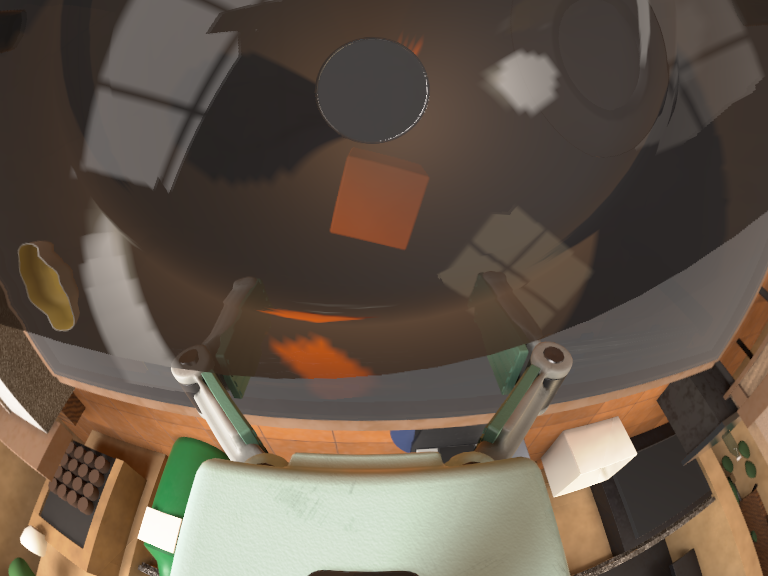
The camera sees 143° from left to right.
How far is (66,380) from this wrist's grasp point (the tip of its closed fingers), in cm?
85.1

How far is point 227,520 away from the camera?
0.039 metres

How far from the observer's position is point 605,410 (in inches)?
53.58

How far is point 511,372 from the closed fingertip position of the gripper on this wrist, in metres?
0.066

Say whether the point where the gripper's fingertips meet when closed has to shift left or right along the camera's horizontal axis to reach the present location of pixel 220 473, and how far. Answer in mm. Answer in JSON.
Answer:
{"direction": "left", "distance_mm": 26}

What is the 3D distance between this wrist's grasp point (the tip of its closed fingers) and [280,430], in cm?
140.8

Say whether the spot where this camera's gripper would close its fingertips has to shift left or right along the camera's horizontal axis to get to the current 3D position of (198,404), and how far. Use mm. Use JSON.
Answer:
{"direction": "left", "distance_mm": 54}

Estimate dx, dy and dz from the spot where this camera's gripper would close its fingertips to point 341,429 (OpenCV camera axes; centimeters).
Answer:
(-6.3, 22.1, 32.4)

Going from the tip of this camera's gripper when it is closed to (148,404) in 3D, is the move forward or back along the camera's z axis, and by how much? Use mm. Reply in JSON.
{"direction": "forward", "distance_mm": 312}

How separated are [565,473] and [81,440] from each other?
428.4 cm

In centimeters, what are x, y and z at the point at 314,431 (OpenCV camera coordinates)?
(-31.7, 65.5, 128.1)

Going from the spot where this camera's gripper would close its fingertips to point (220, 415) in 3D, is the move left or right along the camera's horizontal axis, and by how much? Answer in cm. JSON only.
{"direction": "left", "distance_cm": 4.0}

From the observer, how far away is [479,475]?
48mm

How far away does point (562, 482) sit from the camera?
4.309 ft

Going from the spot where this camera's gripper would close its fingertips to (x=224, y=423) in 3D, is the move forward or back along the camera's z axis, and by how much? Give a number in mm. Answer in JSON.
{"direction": "back", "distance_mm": 65}

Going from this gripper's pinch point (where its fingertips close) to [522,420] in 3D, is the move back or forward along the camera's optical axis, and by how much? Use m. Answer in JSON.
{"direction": "back", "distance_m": 0.058}

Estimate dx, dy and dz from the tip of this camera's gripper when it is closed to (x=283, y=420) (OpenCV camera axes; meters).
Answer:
(-0.156, 0.206, 0.311)

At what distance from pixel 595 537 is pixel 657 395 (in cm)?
105.5

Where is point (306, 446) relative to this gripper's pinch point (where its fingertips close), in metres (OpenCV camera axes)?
(-0.381, 0.784, 1.233)

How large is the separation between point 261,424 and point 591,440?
1759mm
